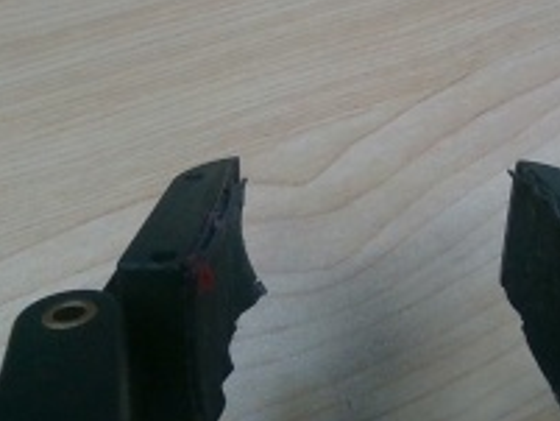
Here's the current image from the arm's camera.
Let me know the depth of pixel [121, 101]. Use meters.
Somewhere near 0.179 meters.
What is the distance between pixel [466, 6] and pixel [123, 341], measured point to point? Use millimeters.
Around 161 millimeters, point to point.
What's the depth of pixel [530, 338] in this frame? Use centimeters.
Pixel [530, 338] sits about 9.3 centimeters away.
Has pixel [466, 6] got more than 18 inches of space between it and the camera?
No.
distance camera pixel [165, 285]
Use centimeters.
Its depth is about 7.4 centimeters.
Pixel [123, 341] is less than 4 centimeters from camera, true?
No.
